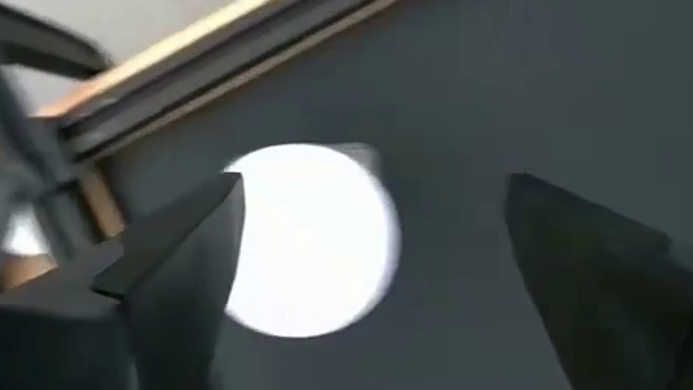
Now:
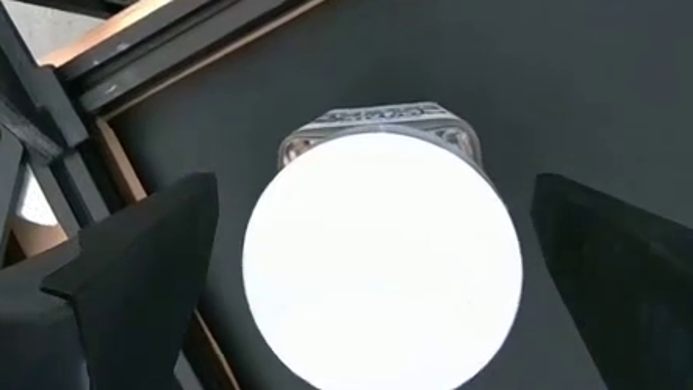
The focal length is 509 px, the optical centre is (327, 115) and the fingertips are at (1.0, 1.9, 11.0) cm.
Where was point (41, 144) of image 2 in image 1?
[34, 182]
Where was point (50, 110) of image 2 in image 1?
[41, 154]
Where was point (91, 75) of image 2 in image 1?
[79, 125]
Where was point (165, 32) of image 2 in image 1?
[144, 88]
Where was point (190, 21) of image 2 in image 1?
[165, 79]
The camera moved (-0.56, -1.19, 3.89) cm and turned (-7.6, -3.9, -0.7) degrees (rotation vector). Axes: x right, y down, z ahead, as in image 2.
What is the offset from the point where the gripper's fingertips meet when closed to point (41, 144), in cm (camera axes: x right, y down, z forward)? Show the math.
In image 1: (34, 182)
Lens distortion: small
Without the rotation = (34, 182) rotated by (7.6, 3.9, 0.7) degrees = (80, 110)
Disparity in x = 80 - 41 = 39 px
Pixels from centre = 80 - 327 = -247 px
Depth = (focal length * move right - pixels from centre * move ahead) / disparity = (509 * (-0.56) - (-247) * 3.89) / 39 = (-285.04 - (-960.83)) / 39 = 675.79 / 39 = 17.3 cm
Right of the camera = (x - centre x) * depth / focal length = (41 - 327) * 17.3 / 509 = -9.7 cm
Down from the camera = (y - centre y) * depth / focal length = (144 - 115) * 17.3 / 509 = 1.0 cm
Offset = (right, down, depth) - fingertips = (-9.7, 1.0, 17.3) - (1.0, 1.9, 11.0) = (-10.7, -0.9, 6.3) cm
Between the fingers? no
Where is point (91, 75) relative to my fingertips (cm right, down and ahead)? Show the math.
In image 1: (79, 125)
Lens distortion: small
Without the rotation = (79, 125) rotated by (7.6, 3.9, 0.7) degrees = (119, 55)
Disparity in x = 119 - 91 = 28 px
Pixels from centre = 119 - 327 = -208 px
Depth = (focal length * move right - pixels from centre * move ahead) / disparity = (509 * (-0.56) - (-208) * 3.89) / 28 = (-285.04 - (-809.12)) / 28 = 524.08 / 28 = 18.7 cm
Right of the camera = (x - centre x) * depth / focal length = (91 - 327) * 18.7 / 509 = -8.7 cm
Down from the camera = (y - centre y) * depth / focal length = (75 - 115) * 18.7 / 509 = -1.5 cm
Offset = (right, down, depth) - fingertips = (-8.7, -1.5, 18.7) - (1.0, 1.9, 11.0) = (-9.7, -3.4, 7.7) cm
Between the fingers? no
